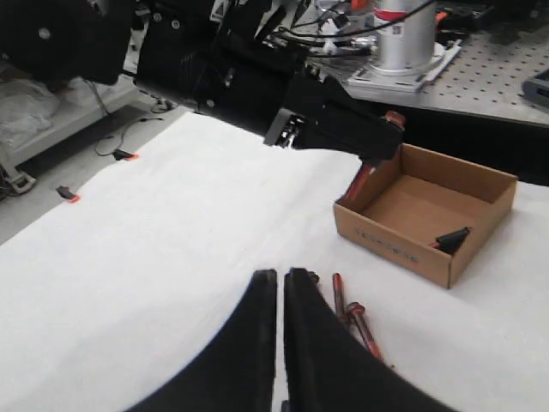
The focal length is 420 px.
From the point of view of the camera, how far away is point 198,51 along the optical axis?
285mm

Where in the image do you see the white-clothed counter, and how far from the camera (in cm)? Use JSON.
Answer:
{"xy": [155, 232], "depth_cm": 60.8}

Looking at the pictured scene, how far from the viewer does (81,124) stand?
243.1 centimetres

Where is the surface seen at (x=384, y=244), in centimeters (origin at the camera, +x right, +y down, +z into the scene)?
(11.6, 6.3, 46.3)

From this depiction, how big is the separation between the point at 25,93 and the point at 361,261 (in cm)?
253.6

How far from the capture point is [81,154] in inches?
97.66

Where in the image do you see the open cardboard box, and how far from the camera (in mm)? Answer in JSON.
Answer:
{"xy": [390, 235], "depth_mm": 447}

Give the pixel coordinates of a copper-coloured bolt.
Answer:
(359, 183)

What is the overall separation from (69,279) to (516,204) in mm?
576

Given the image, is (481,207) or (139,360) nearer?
(139,360)

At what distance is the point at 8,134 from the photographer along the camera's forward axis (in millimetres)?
2246

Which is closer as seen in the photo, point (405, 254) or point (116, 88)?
point (405, 254)

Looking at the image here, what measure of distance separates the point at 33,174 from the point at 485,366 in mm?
2578

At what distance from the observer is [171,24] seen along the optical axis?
277 mm

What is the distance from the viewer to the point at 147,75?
28.9 cm

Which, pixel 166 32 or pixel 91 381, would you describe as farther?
pixel 91 381

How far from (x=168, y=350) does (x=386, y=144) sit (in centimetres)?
31.1

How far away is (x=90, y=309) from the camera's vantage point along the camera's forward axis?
518mm

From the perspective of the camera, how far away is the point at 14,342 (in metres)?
0.50

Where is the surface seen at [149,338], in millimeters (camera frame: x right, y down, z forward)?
(-142, 167, 467)
